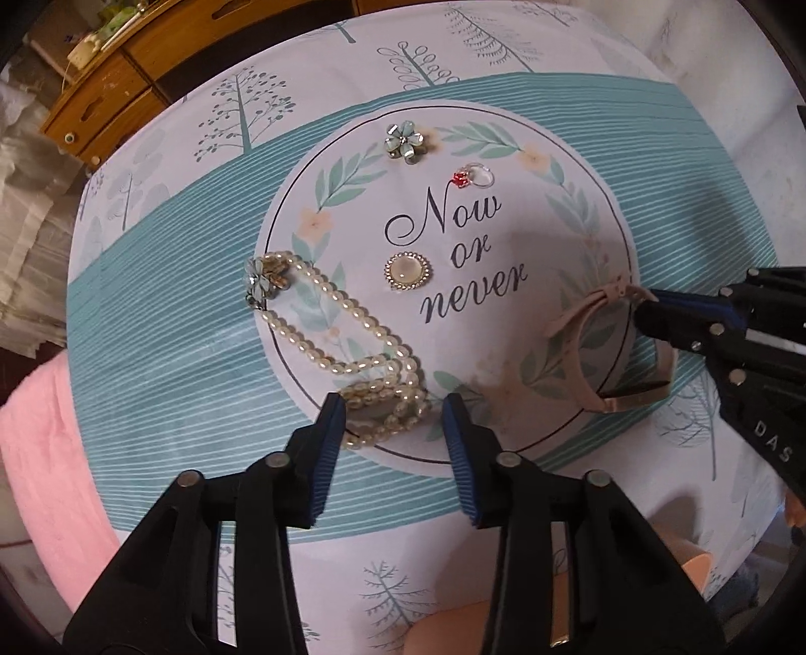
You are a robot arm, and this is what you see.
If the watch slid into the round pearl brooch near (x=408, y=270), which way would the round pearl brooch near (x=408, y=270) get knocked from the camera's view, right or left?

left

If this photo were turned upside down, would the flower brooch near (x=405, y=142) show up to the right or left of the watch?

right

